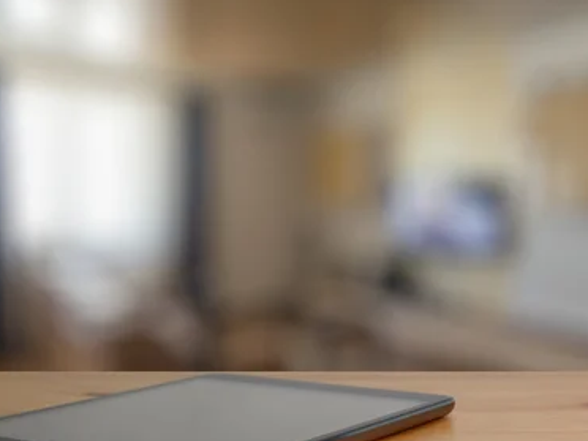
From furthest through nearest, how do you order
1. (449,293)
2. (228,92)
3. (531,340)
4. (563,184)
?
(228,92)
(449,293)
(563,184)
(531,340)

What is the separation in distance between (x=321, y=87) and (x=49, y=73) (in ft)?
6.80

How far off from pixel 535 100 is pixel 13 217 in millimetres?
3536

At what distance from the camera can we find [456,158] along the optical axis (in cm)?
578

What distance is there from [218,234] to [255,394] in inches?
311

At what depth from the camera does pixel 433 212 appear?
5852 mm

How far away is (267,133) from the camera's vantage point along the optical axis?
8447 mm

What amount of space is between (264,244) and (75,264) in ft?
6.44

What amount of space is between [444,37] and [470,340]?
2746 millimetres

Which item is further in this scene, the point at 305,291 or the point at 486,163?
the point at 305,291

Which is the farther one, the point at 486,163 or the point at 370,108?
the point at 370,108

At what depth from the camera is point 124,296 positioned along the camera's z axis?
15.9 feet

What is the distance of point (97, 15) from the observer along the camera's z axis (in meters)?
5.67

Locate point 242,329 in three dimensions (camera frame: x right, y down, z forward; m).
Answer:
(-0.34, 0.73, 7.20)

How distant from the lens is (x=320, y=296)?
799cm

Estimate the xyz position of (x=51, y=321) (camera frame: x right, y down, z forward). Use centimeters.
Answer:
(-119, 50, 528)

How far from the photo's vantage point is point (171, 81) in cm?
791

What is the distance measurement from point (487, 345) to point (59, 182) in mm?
4664

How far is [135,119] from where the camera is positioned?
778 cm

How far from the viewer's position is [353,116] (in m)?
7.37

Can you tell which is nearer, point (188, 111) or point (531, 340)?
point (531, 340)

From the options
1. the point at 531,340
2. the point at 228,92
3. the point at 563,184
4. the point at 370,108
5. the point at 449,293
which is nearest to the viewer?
the point at 531,340

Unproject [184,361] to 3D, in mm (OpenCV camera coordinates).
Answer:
(-344, 441, 3365)
